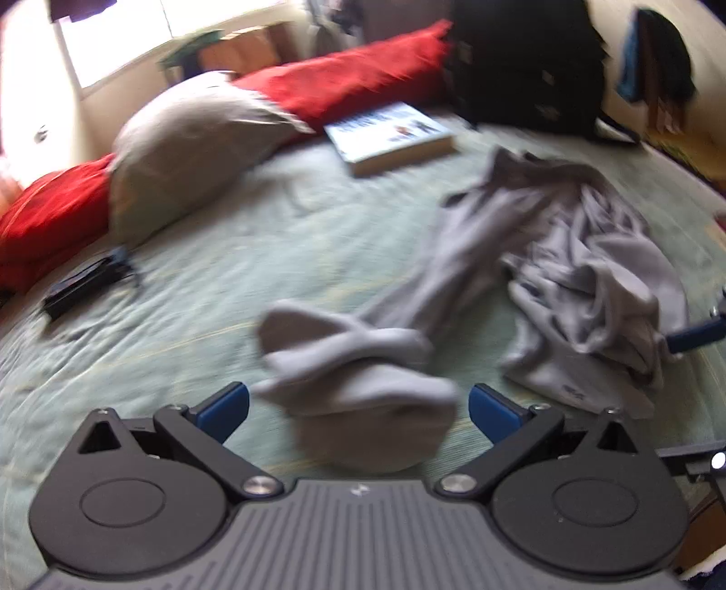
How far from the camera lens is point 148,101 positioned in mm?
1628

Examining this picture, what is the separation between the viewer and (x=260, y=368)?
0.281m

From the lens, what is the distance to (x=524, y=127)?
1.799ft

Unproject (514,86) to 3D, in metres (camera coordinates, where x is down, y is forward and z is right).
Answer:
(-0.430, 0.510, 0.302)

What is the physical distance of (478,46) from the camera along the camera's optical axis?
1.611 ft

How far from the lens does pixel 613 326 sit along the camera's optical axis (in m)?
0.155

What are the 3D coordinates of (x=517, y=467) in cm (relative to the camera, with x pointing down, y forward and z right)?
(3.8, 6.7, 3.7)

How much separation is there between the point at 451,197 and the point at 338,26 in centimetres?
175.9

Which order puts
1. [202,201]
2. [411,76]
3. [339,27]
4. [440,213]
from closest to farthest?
[440,213], [202,201], [411,76], [339,27]

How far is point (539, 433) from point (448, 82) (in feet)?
2.588

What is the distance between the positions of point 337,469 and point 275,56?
1.826 meters

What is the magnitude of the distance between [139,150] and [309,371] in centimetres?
66.6

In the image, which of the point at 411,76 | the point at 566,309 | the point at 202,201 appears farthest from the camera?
the point at 411,76

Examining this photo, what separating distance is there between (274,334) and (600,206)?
36.3cm

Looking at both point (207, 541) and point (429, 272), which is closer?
point (207, 541)

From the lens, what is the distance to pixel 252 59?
1293 millimetres

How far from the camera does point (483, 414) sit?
4.80 inches

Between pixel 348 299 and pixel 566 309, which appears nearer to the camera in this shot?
pixel 566 309

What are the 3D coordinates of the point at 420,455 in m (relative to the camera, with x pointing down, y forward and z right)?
(0.087, 0.184, 0.036)

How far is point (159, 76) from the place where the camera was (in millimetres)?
1550

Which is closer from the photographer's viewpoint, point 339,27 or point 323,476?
point 323,476

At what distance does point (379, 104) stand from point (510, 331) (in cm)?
63.9

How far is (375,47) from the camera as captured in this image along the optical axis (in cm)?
80.3
